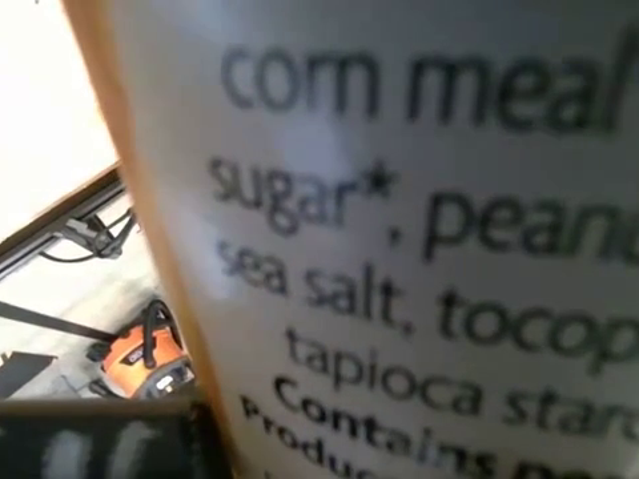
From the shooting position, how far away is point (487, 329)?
32 millimetres

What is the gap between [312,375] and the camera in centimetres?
3.8

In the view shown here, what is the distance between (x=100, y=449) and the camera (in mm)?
39

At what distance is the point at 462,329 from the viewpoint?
32mm

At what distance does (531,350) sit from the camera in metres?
0.03

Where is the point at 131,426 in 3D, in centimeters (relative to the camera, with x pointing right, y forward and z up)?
(-1.6, 3.8, -1.6)

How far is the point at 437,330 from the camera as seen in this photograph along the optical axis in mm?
33

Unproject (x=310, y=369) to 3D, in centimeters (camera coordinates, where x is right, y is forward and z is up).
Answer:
(-0.1, 3.7, -1.1)

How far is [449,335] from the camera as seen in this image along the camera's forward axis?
3.3cm

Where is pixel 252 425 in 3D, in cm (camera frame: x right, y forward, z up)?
(-0.7, 4.6, -1.9)

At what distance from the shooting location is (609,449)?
0.109 feet

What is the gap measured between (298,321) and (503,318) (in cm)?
1.6

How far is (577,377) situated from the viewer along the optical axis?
0.103 feet
